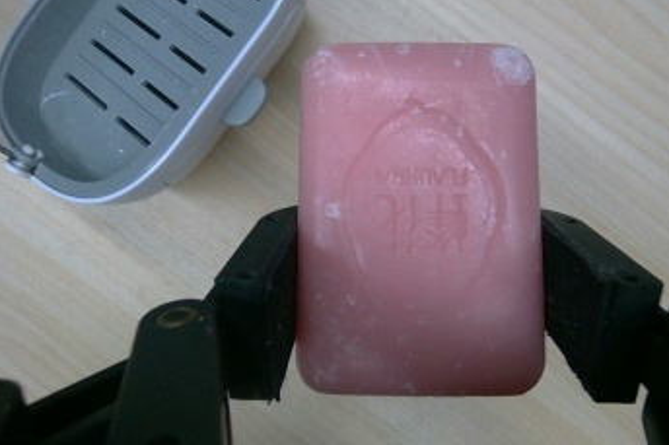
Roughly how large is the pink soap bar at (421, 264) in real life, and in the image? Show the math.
Actual size: about 7.1 cm
Edge pixels: (421, 43), (421, 393)
Size in pixels = 393 - 43 = 350 px
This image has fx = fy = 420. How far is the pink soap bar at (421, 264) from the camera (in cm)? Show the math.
Distance from the camera = focal length * actual size / size in pixels = 420 * 7.1 / 350 = 8.5 cm
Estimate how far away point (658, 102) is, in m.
0.194
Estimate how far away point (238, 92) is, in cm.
14.3
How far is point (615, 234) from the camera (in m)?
0.195
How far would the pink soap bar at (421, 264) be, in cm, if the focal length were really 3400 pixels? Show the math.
Distance from the camera = focal length * actual size / size in pixels = 3400 * 7.1 / 350 = 69.0 cm
